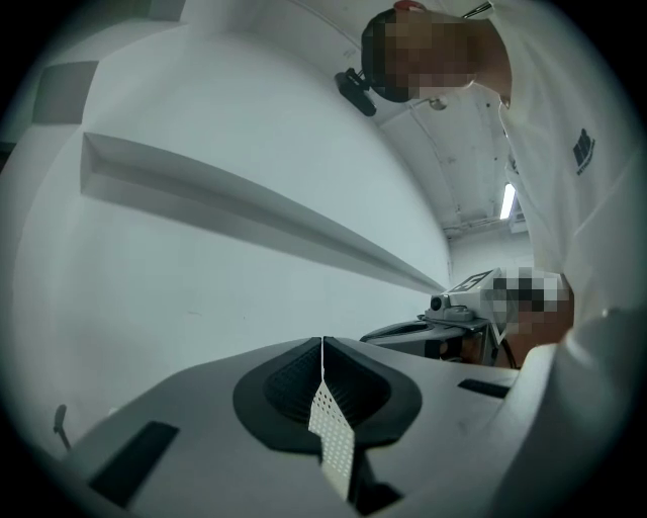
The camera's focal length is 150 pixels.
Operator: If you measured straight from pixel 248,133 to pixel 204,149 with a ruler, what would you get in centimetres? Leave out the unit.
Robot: 18.4
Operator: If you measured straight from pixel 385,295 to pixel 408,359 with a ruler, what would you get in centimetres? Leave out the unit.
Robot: 118.9
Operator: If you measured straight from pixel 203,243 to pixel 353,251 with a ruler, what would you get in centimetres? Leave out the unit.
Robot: 78.2
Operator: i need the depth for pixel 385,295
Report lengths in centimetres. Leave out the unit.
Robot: 114.3
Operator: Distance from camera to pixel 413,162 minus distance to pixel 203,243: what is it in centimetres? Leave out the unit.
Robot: 149.2
